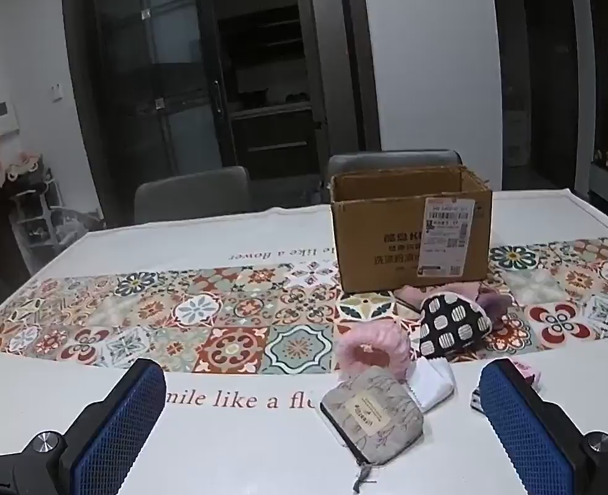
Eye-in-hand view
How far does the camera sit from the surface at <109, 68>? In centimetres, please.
around 172.3cm
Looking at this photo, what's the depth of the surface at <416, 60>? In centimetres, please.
around 146.7cm
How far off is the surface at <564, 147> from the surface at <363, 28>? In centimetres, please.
around 229.8cm
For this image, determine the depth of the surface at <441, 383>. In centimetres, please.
around 36.5cm
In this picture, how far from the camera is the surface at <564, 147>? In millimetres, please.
around 2632mm
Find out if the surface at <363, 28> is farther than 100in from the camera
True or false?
false
